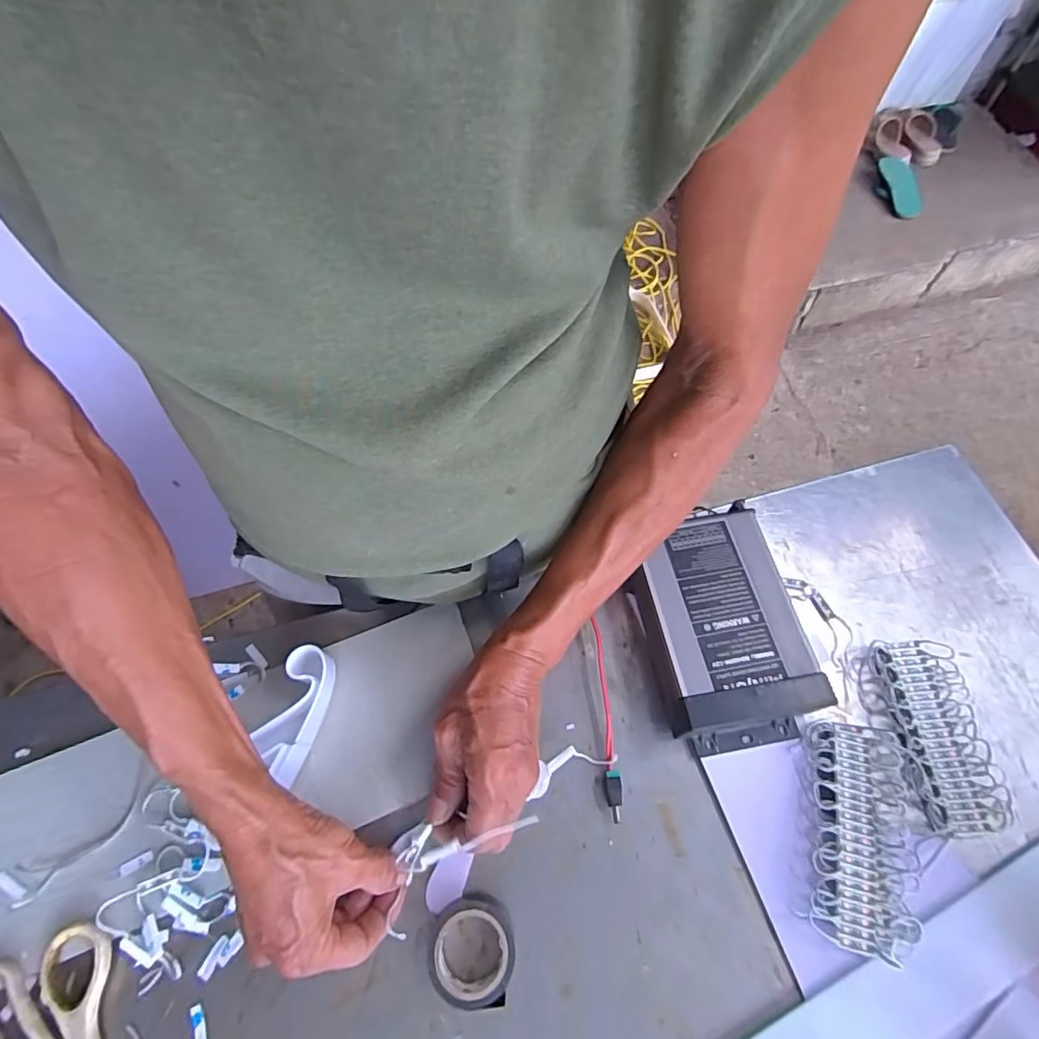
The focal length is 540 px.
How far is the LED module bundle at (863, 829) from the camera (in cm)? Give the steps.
Edge pixels: (860, 726), (863, 956)
Physical size ≈ 16.6 cm
Size in the image = √((863 − 860)² + (956 − 726)²) = 230 px
Depth = focal length × physical size / size in the image = 540 × 16.6 / 230 = 39.0 cm
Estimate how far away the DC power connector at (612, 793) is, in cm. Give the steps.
Edge pixels: (611, 768), (615, 823)
Physical size ≈ 4.1 cm
Size in the image = √((615 − 611)² + (823 − 768)²) = 55 px
Depth = focal length × physical size / size in the image = 540 × 4.1 / 55 = 40.3 cm
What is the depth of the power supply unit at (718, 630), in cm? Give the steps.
Edge pixels: (685, 520), (781, 740)
Physical size ≈ 19.6 cm
Size in the image = √((781 − 685)² + (740 − 520)²) = 240 px
Depth = focal length × physical size / size in the image = 540 × 19.6 / 240 = 44.1 cm
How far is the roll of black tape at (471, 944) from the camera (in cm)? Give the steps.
Edge pixels: (473, 892), (472, 1010)
Physical size ≈ 7.9 cm
Size in the image = √((473 − 472)² + (1010 − 892)²) = 118 px
Depth = focal length × physical size / size in the image = 540 × 7.9 / 118 = 36.2 cm
